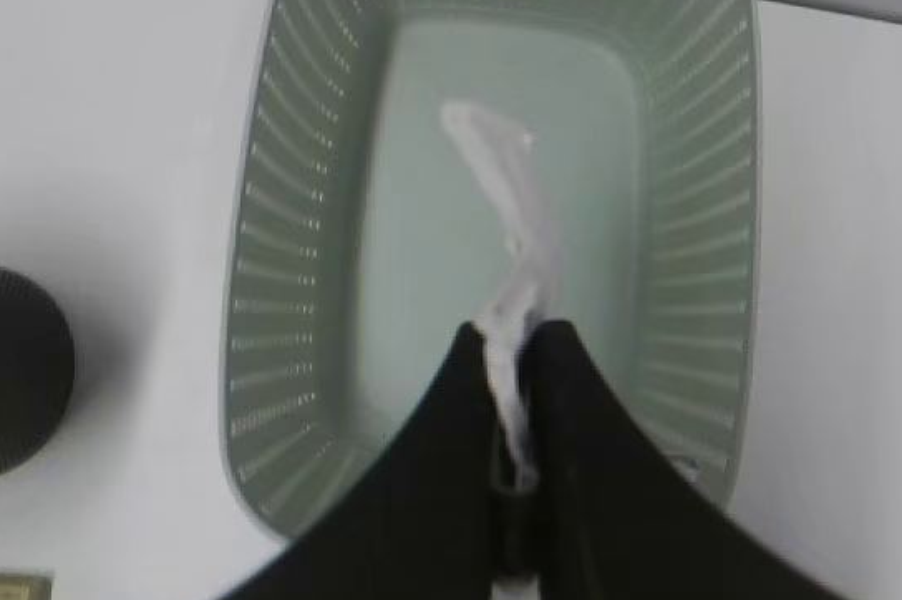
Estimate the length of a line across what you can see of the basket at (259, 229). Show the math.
Physical size: about 16.4 cm
Opposite edges: (236, 194), (756, 194)
Size in pixels = 756 - 236 = 520 px
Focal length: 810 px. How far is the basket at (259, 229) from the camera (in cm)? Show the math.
Distance from the camera = focal length * physical size / size in pixels = 810 * 16.4 / 520 = 25.5 cm
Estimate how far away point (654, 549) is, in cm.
6.7
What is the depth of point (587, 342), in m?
0.318
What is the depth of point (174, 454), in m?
0.294
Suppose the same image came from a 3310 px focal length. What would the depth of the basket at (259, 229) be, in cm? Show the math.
Distance from the camera = focal length * physical size / size in pixels = 3310 * 16.4 / 520 = 104.4 cm
